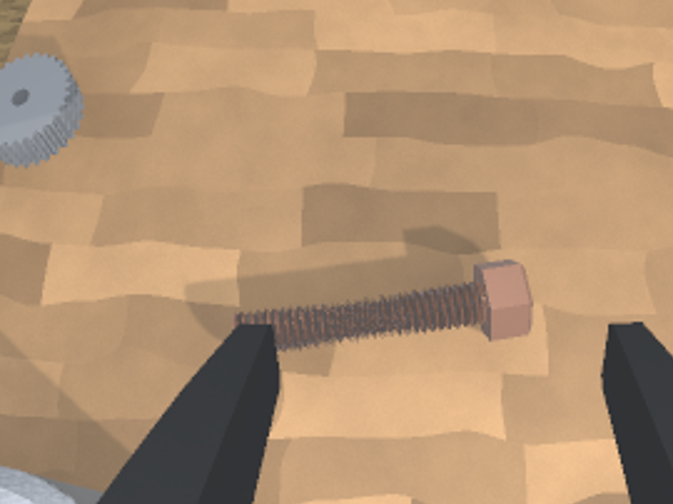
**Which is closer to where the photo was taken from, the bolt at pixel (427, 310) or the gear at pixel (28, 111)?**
The closer one is the bolt.

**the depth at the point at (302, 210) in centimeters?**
Estimated at 27.0 centimeters.

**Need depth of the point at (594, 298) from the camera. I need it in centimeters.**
24.7 centimeters, roughly.

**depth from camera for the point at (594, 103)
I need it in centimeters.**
28.2 centimeters.

